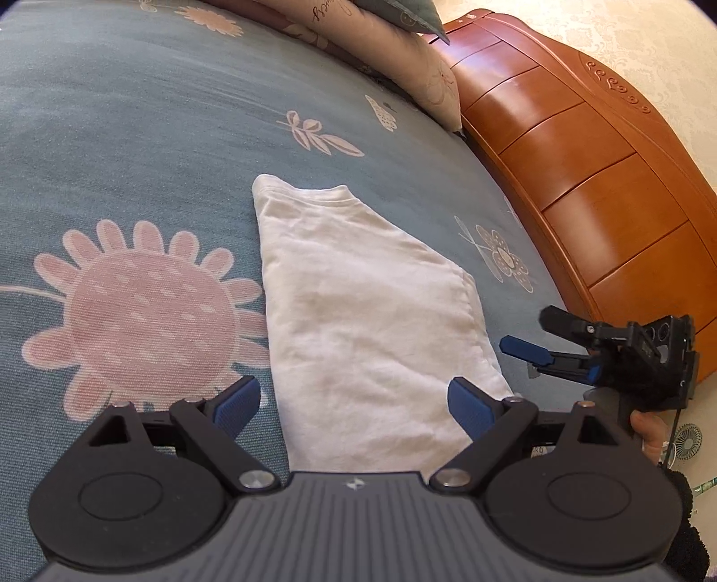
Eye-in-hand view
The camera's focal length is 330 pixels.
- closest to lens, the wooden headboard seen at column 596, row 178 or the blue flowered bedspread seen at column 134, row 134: blue flowered bedspread
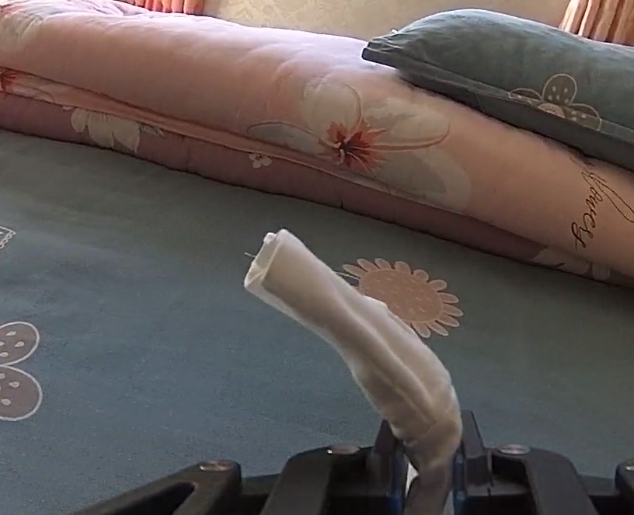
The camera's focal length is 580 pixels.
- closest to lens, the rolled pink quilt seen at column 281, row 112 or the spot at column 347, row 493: spot at column 347, row 493
